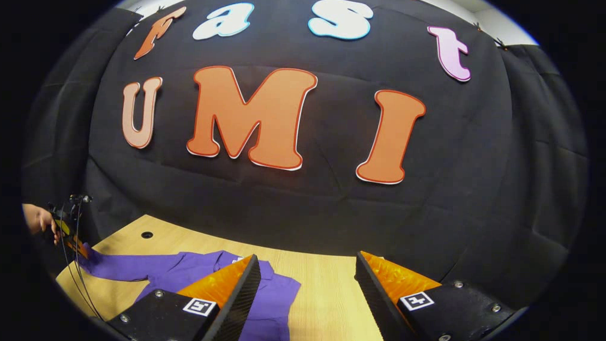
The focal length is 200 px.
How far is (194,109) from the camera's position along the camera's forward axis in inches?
19.07

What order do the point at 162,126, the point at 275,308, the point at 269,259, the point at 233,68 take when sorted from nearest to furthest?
the point at 275,308, the point at 233,68, the point at 162,126, the point at 269,259

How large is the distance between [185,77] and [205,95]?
0.414 ft

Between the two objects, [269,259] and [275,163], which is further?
[269,259]

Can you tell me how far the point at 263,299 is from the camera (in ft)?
1.37

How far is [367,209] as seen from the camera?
58.9 centimetres

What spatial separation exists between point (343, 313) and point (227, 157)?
0.62 metres

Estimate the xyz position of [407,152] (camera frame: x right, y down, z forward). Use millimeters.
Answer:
(306, -61, 509)

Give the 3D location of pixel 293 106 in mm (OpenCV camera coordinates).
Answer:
(-25, -186, 469)

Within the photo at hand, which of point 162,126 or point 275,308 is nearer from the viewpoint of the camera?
point 275,308

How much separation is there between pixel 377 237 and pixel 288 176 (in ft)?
1.36

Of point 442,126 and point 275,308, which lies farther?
point 442,126

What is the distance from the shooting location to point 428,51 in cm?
38.9

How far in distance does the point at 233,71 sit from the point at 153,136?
0.38 meters

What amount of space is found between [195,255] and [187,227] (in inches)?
7.46

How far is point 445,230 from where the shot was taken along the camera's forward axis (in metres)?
0.60

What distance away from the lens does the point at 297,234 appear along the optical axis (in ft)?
2.14

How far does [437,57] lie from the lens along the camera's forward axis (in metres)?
0.39

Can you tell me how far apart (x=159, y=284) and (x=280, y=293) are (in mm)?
368

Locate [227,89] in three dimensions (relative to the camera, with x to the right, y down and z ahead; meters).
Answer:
(-0.204, -0.251, 0.456)

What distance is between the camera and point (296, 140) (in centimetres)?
50.2

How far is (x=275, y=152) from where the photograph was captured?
0.52 meters

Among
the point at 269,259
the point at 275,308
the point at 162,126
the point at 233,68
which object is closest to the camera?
the point at 275,308
